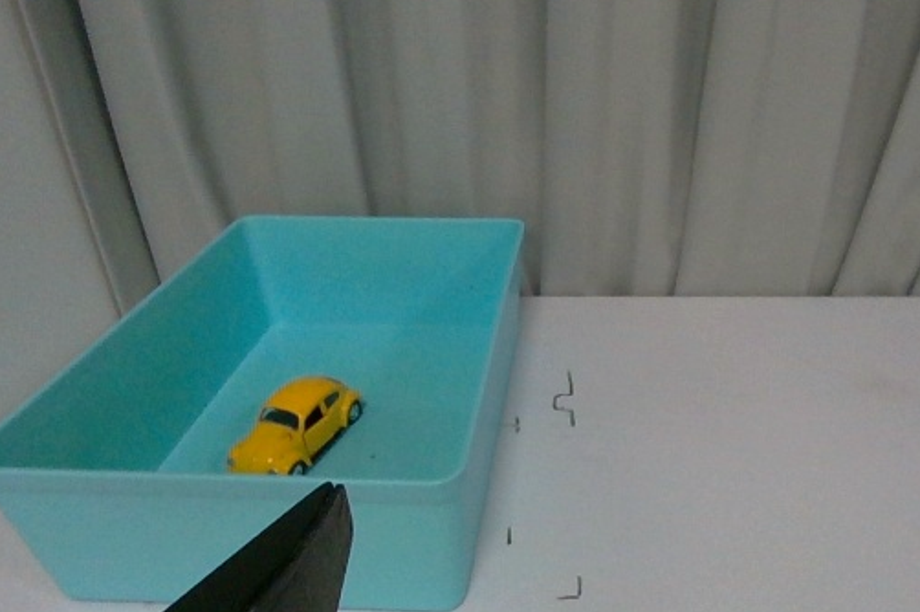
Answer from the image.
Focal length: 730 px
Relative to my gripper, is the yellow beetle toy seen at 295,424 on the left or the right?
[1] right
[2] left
2

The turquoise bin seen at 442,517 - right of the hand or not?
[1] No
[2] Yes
1

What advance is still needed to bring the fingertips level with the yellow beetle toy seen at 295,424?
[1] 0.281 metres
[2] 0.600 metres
1

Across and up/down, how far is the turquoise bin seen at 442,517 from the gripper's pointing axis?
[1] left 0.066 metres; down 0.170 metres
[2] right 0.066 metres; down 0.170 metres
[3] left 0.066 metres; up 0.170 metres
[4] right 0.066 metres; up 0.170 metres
1

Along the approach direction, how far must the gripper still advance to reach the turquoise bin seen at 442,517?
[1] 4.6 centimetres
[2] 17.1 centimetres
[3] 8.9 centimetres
2

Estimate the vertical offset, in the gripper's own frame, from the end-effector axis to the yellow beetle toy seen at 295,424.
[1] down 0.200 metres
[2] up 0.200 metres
1

